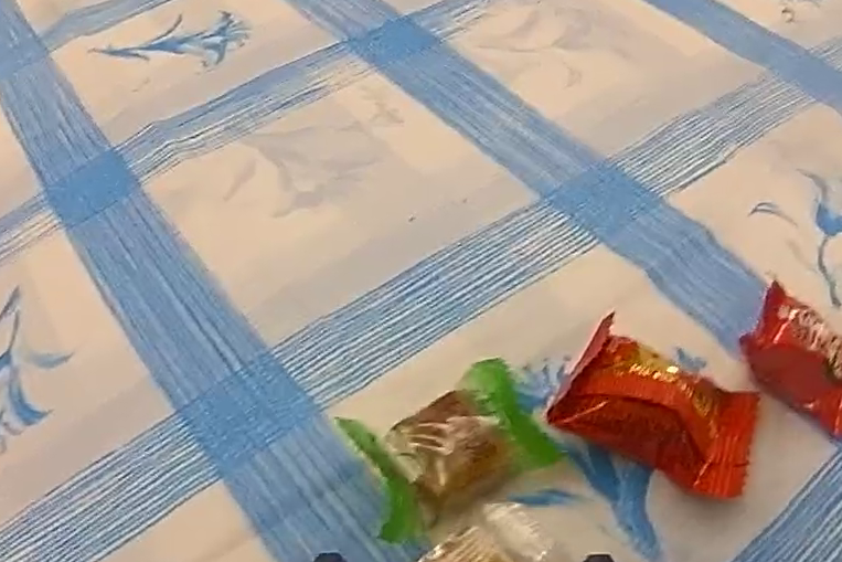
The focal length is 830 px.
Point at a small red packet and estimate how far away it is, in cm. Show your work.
Pixel: (627, 398)
Opposite edges: (575, 367), (747, 459)
Apparent size = sqrt((747 - 575)^2 + (459 - 367)^2) = 195 px
Actual size ≈ 4.5 cm
Distance from the camera = focal length * actual size / apparent size = 830 * 4.5 / 195 = 19.2 cm
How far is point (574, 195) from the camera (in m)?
0.238
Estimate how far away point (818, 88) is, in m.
0.274
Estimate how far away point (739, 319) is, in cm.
21.1
